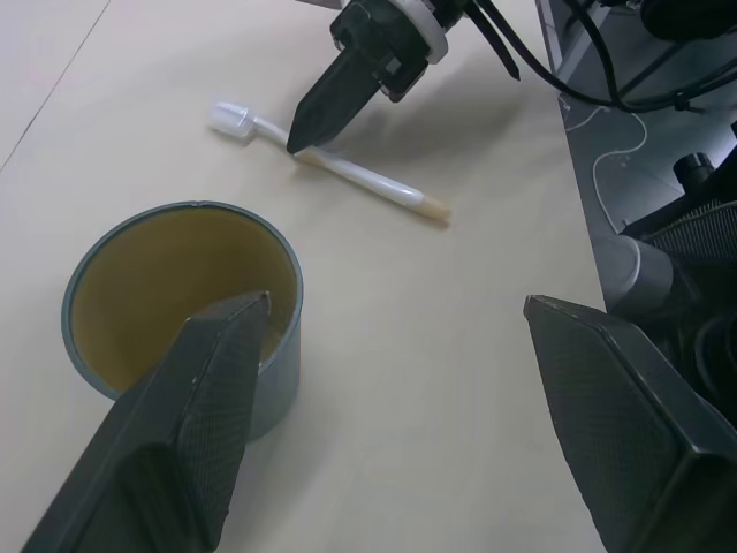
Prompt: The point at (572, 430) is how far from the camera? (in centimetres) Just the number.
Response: 8.1

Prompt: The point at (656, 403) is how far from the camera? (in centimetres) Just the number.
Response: 6.1

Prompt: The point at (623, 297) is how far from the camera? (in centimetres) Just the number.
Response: 43.1

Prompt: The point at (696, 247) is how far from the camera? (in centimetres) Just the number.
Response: 42.0

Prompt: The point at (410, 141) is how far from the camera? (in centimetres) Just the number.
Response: 31.8

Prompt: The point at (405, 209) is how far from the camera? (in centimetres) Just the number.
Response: 29.0

